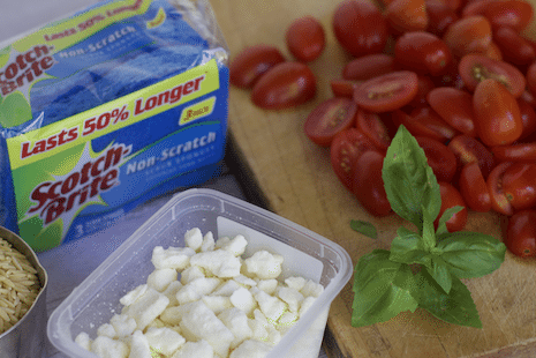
What is the depth value of the halved cherry tomato at pixel 490,71 (metres)? -> Approximately 0.506 meters.
What is the depth value of the red tomato half at pixel 496,113 (metres)? -> Approximately 0.481 meters.
What is the depth value of the green basil leaf at pixel 410,180 (metres)? -> Approximately 0.438 meters.
What is the depth value of the package of sponges (metres)? -> Approximately 0.456 meters.
What is the depth value of the crumbled feta cheese at pixel 202,317 (metres)? -> Approximately 0.406 meters.
What is the depth value of the fresh basil sprig (metres)? -> Approximately 0.437 meters.
Can you estimate how wide the fresh basil sprig actually is (metres)? -> Approximately 0.072 meters.
